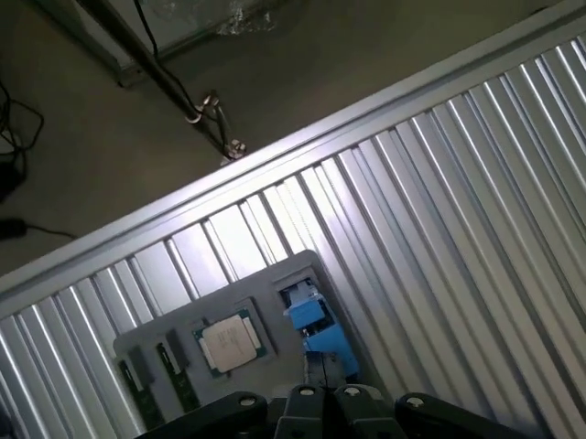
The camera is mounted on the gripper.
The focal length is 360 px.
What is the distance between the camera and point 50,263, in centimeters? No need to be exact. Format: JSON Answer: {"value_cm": 34}
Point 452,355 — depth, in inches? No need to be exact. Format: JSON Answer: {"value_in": 13}
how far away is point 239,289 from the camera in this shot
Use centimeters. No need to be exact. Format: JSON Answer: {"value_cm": 33}
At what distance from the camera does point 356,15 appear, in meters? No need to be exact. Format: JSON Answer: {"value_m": 1.19}
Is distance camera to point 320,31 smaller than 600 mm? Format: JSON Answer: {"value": false}
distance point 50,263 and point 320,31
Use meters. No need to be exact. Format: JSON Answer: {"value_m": 1.12}
